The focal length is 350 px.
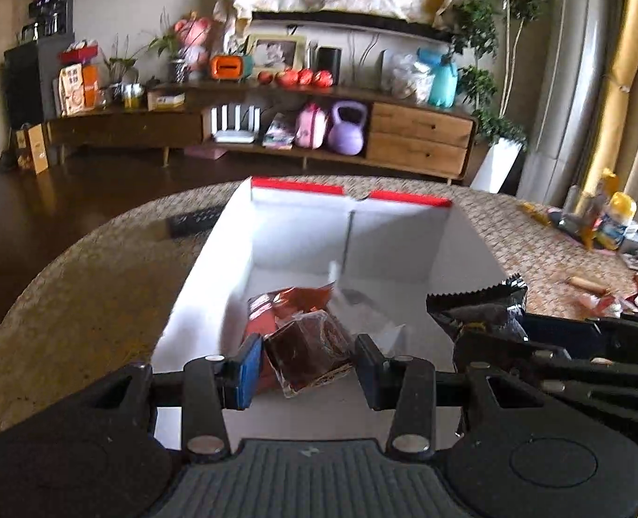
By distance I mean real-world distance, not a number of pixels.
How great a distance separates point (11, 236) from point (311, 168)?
5.255ft

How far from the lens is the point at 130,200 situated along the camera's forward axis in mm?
1479

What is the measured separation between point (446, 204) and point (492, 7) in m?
1.64

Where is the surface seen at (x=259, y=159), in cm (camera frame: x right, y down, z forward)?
(-33.7, -56.8, 192.6)

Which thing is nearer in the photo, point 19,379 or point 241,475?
point 241,475

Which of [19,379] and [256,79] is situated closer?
[19,379]

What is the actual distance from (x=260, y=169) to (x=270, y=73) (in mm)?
515

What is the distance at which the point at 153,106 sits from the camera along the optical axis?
159.6cm

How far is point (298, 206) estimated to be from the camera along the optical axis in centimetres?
33.7

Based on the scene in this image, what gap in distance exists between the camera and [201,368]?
95mm

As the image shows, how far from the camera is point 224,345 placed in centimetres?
26.8

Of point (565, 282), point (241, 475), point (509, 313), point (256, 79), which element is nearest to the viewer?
point (241, 475)

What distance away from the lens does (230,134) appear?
1757 mm

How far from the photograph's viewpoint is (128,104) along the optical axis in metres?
1.64

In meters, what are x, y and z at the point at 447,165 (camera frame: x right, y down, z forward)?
(0.639, -0.460, 1.616)

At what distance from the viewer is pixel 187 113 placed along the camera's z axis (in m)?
1.60

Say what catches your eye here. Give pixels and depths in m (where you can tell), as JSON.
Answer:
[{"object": "dark brown clear-wrapped snack", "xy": [308, 353]}, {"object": "white cardboard box", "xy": [215, 269], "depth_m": 0.241}, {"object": "sideboard", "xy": [416, 134], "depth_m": 1.544}, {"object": "red-orange packet", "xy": [287, 304], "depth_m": 0.269}, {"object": "dark remote", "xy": [194, 220], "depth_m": 0.439}]

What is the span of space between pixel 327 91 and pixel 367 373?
5.494 ft
